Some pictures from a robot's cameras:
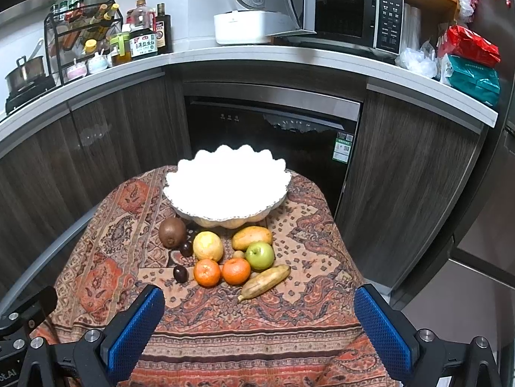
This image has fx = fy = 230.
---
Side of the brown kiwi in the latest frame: left.
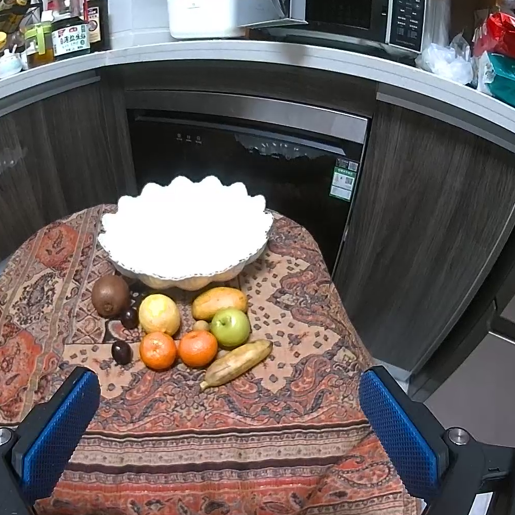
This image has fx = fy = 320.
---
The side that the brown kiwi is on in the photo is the left.
